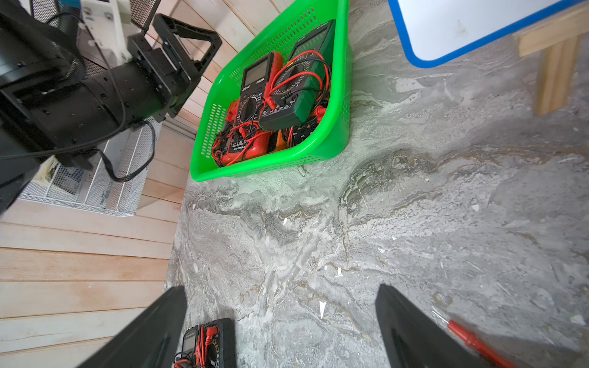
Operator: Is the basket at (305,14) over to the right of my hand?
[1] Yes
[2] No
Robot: [1]
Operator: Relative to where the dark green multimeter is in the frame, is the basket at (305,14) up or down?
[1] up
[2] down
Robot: [1]
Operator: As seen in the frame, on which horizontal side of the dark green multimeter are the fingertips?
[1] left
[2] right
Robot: [1]
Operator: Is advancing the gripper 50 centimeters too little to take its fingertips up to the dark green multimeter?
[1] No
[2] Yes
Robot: [1]
